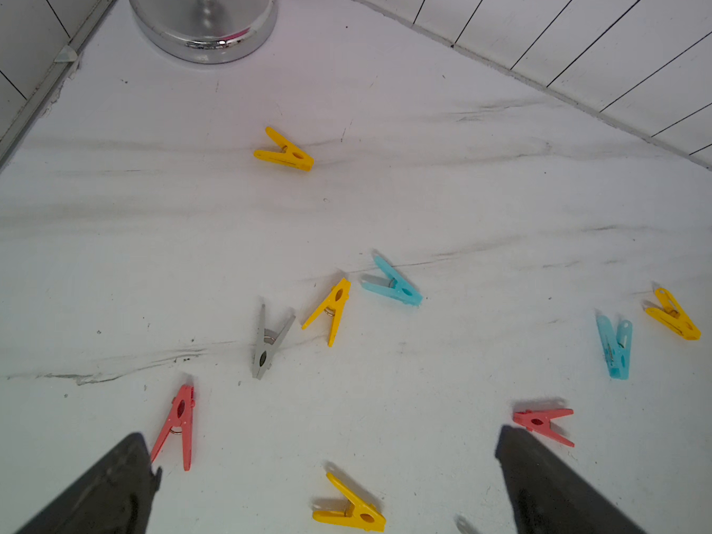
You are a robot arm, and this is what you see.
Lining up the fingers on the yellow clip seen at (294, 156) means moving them 18 millimeters left and 3 millimeters up.
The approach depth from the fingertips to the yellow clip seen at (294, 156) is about 276 millimeters.
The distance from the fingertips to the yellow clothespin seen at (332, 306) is 217 millimeters.
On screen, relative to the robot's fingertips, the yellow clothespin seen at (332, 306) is higher.
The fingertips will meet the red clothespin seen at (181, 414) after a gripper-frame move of 103 millimeters left, 148 millimeters down and 127 millimeters forward.
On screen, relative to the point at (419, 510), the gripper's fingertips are higher.
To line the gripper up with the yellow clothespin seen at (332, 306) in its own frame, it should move 17 millimeters right and 100 millimeters down.
